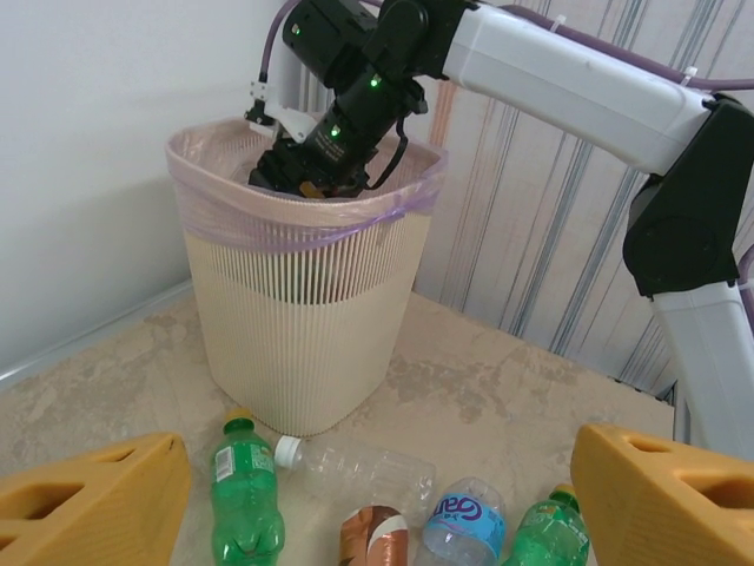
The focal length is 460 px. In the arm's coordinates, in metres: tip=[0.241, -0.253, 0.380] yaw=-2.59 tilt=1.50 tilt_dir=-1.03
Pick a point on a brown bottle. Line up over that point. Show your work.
Brown bottle: at (371, 537)
Going straight down, the gripper lands: below the image
Offset right in the image ≈ 0.033 m
Offset up in the image ≈ 0.159 m
Image right, in the arm's axes = (cos(yaw), sin(yaw)) = (cos(-2.59), sin(-2.59)) = (-0.852, -0.524)
Image up, in the arm's axes = (-sin(yaw), cos(yaw)) = (0.524, -0.852)
Move = offset right · image right + offset up · image up = 0.033 · (-0.852, -0.524) + 0.159 · (0.524, -0.852) = (0.055, -0.153) m
Goal = tip + move = (0.241, -0.253) + (0.055, -0.153) = (0.296, -0.406) m
Length of the move = √(0.055² + (-0.153)²) = 0.163 m
Lined up before the move (within 0.02 m)? 0.163 ≥ 0.02, so no
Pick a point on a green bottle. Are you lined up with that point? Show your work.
Green bottle: at (245, 497)
Going straight down, the gripper lands: below the image
Offset right in the image ≈ -0.079 m
Offset up in the image ≈ 0.191 m
Image right, in the arm's axes = (cos(yaw), sin(yaw)) = (cos(-2.59), sin(-2.59)) = (-0.852, -0.524)
Image up, in the arm's axes = (-sin(yaw), cos(yaw)) = (0.524, -0.852)
Move = offset right · image right + offset up · image up = -0.079 · (-0.852, -0.524) + 0.191 · (0.524, -0.852) = (0.167, -0.121) m
Goal = tip + move = (0.241, -0.253) + (0.167, -0.121) = (0.408, -0.374) m
Length of the move = √(0.167² + (-0.121)²) = 0.206 m
Lined up (within 0.02 m)? 0.206 ≥ 0.02, so no
